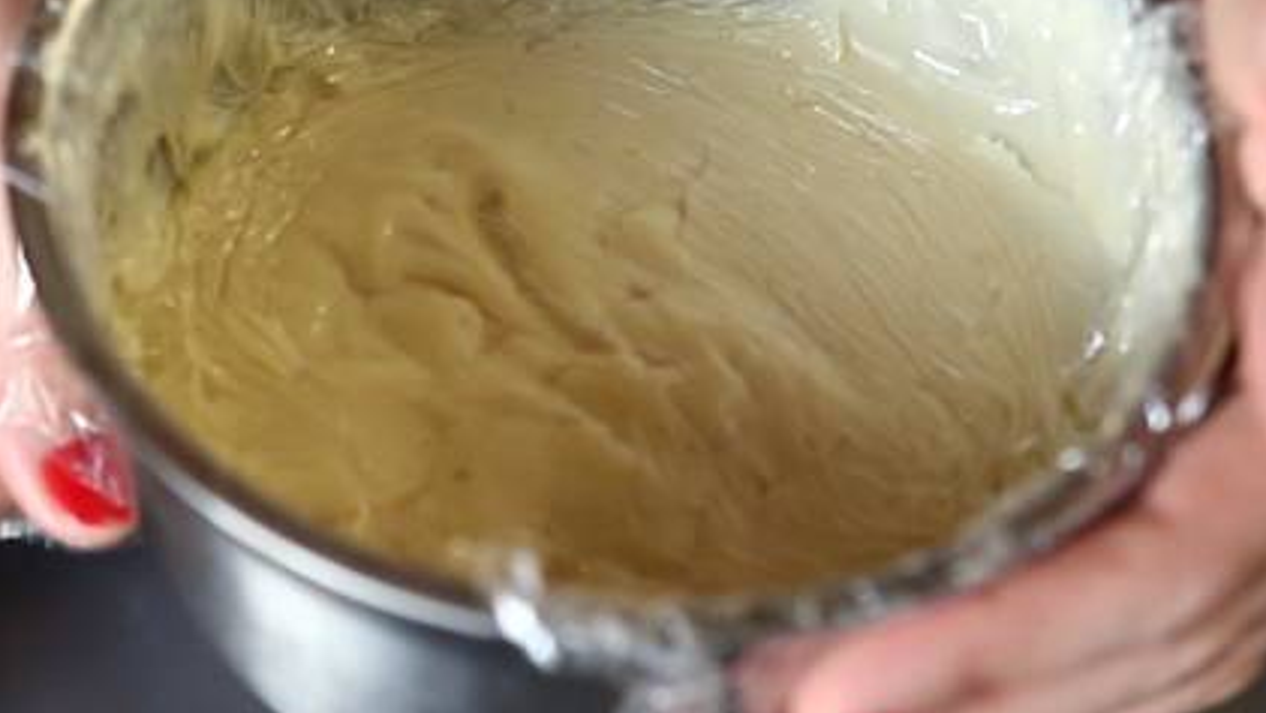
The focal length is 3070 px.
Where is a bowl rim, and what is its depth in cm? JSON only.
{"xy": [446, 597], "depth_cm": 45.9}
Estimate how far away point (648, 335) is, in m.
0.600
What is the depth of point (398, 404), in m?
0.578
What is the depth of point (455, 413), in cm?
57.9
